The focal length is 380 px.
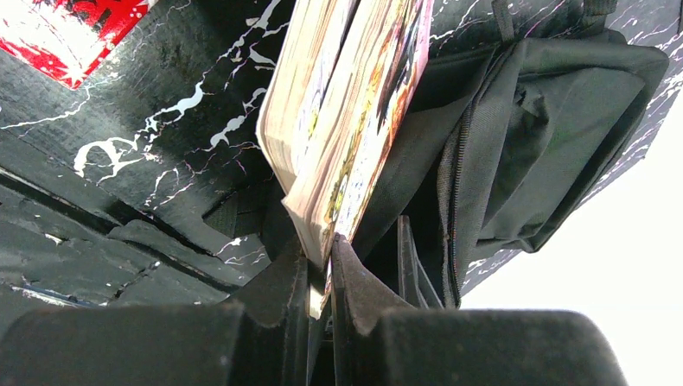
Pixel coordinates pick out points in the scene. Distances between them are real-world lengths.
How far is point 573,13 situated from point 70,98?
41.9 centimetres

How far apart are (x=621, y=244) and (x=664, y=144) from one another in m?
0.217

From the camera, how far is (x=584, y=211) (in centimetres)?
85.0

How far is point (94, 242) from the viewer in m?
0.252

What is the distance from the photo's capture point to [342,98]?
0.104 metres

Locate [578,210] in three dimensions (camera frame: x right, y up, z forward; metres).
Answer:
(0.533, -0.039, 0.856)

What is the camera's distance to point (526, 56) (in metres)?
0.312

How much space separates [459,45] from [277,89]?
0.882 ft

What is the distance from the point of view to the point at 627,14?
41.4 cm

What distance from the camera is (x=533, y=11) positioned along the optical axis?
33.1 cm

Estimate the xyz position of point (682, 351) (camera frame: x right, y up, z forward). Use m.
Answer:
(0.601, -0.281, 0.676)

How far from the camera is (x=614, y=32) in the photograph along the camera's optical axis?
376 millimetres

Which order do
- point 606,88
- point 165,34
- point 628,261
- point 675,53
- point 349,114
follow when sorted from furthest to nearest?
point 628,261 > point 675,53 > point 606,88 > point 165,34 > point 349,114

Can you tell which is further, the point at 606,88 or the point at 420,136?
the point at 606,88

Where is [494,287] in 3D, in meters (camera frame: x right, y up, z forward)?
(0.336, -0.207, 0.830)

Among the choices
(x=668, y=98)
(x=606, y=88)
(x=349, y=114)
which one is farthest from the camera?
(x=668, y=98)

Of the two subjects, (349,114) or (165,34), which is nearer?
(349,114)

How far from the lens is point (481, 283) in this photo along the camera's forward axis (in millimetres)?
825

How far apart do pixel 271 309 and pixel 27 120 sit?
192 mm

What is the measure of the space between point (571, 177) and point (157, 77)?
45.9cm

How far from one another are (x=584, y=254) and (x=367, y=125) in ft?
2.796

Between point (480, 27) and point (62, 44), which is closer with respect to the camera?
point (62, 44)

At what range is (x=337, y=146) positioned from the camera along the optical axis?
0.350 feet
